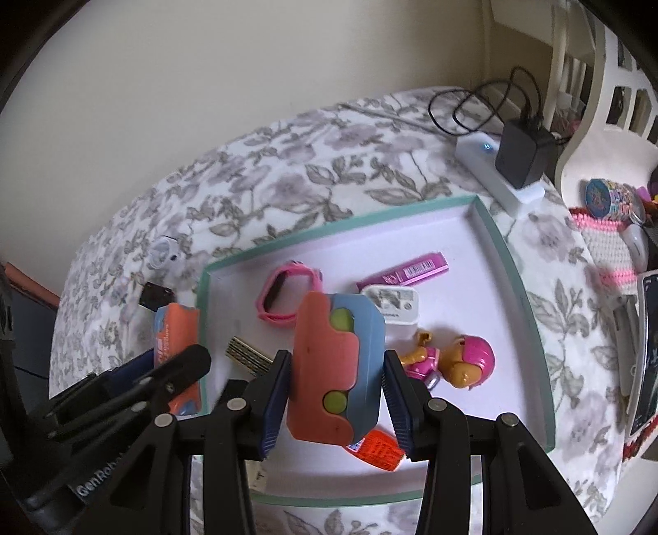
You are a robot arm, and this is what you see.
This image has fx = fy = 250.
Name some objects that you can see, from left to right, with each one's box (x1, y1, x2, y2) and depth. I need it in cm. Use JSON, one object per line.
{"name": "smartphone", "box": [139, 282, 175, 312], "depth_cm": 26.8}
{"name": "white tray", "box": [197, 196, 555, 507], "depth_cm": 19.4}
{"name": "pink wristband", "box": [256, 261, 322, 327], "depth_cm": 23.0}
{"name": "orange packet", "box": [343, 429, 405, 472], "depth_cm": 15.3}
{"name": "purple box", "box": [357, 252, 449, 292], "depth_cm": 20.6}
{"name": "pink-haired toy figure", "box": [400, 331, 495, 388], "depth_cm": 14.4}
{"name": "white power strip", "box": [455, 132, 545, 218], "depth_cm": 22.1}

